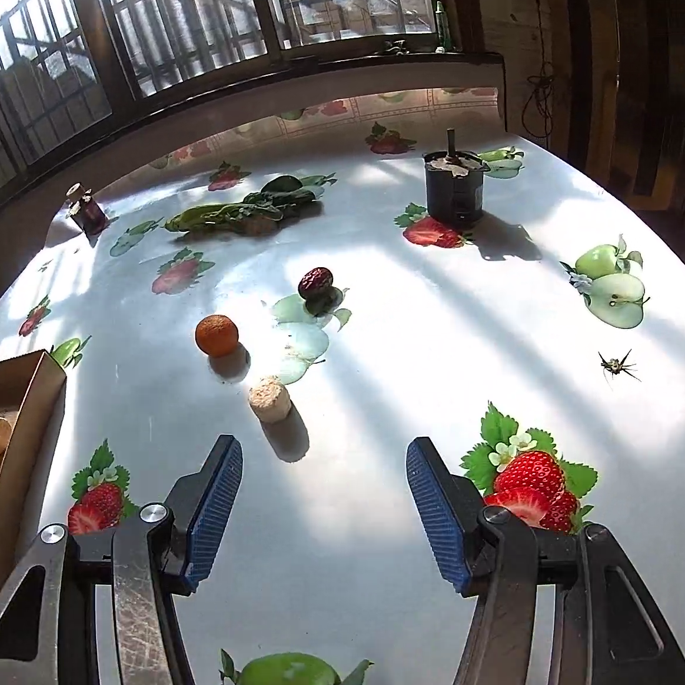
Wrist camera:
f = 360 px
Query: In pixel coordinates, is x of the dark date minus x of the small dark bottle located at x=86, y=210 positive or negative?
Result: positive
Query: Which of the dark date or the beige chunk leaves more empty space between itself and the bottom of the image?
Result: the dark date
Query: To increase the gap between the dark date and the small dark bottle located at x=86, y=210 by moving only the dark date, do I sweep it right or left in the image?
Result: right
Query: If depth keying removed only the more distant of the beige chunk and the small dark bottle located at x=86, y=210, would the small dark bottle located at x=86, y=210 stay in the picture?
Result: no
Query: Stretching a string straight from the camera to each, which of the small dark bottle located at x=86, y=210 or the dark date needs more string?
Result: the small dark bottle
